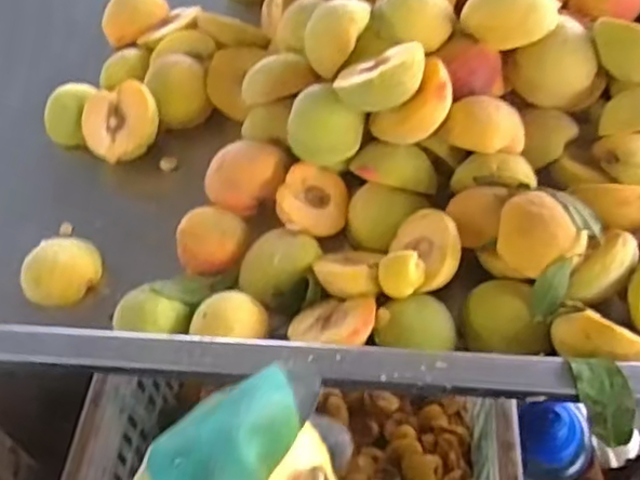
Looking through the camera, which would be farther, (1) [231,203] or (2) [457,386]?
(1) [231,203]

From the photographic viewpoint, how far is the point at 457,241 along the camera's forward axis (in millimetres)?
454

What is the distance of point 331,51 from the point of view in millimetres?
516

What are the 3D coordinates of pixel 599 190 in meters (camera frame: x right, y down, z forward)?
(0.193, -0.034, 0.468)

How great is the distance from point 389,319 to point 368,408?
1.124 feet

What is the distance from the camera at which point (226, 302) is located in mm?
465

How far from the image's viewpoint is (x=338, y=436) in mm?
303

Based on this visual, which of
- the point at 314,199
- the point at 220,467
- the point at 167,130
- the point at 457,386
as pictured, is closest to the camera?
the point at 220,467

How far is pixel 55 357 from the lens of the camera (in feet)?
1.445

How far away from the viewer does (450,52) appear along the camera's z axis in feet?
1.672

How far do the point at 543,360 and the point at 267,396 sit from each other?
206mm

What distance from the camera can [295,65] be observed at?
547 millimetres

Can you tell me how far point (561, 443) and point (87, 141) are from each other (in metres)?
0.492

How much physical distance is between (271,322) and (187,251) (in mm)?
86

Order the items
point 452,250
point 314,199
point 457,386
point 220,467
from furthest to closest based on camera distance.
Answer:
point 314,199, point 452,250, point 457,386, point 220,467

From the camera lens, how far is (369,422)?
2.458 feet

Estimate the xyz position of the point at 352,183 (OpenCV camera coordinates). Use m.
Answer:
(0.026, -0.044, 0.531)

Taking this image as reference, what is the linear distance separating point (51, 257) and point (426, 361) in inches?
11.31

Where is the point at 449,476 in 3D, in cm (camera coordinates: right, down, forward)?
(12.2, 22.3, 64.2)

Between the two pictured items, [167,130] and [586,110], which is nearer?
[586,110]

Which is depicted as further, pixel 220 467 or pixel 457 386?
pixel 457 386

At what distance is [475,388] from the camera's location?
1.282ft

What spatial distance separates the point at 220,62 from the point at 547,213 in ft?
1.065
